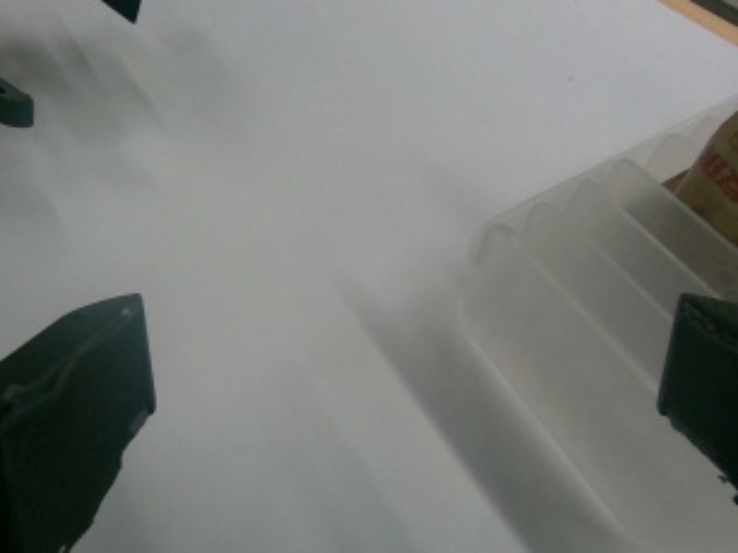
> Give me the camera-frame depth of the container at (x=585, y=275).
0.211 metres
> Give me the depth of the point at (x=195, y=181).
0.292 metres
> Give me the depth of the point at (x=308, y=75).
0.345 metres
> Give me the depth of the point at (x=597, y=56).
0.367 metres
